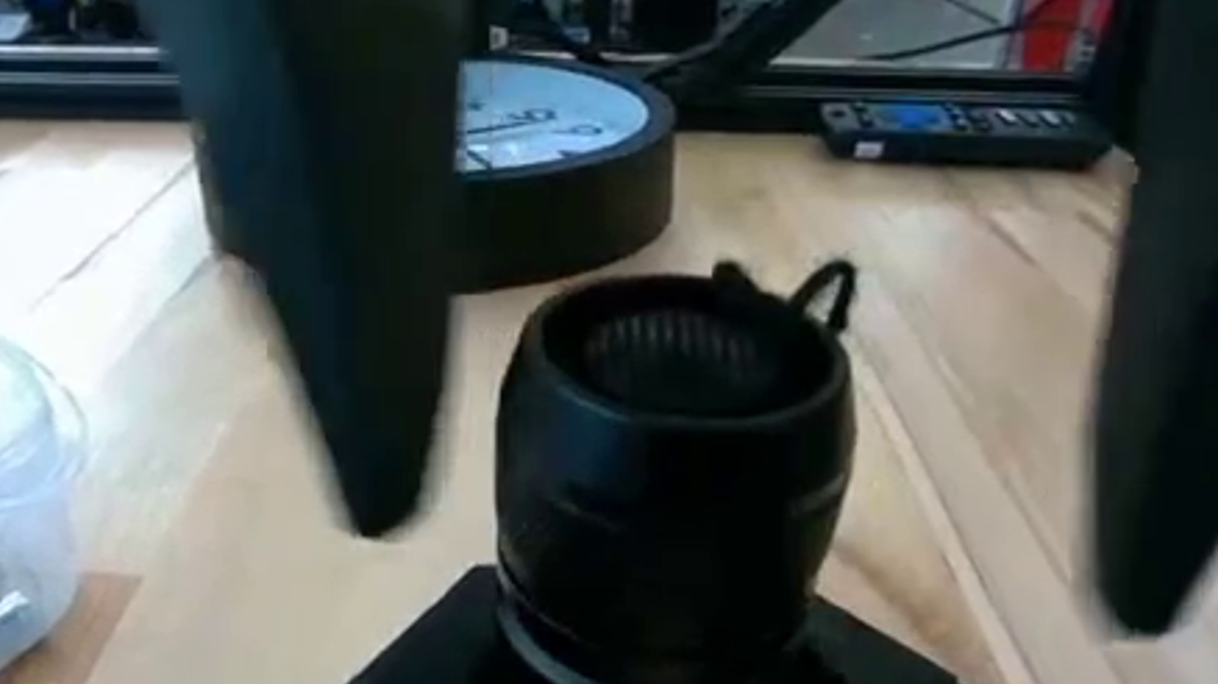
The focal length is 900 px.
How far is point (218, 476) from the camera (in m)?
0.230
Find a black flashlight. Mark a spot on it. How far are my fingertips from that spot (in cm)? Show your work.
Where the fingertips would meet: at (626, 609), depth ~ 11.0 cm
Black flashlight: at (624, 582), depth ~ 7.1 cm
Forward = object depth - fingertip depth = 7.1 - 11.0 = -3.9 cm
Right of the fingertips ~ -0.4 cm
Down from the fingertips ~ -0.9 cm
Distance = sqrt(forward**2 + right**2 + down**2) = sqrt((-3.9)**2 + (-0.4)**2 + (-0.9)**2) = 4.0 cm
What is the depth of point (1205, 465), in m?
0.063
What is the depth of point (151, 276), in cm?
32.3
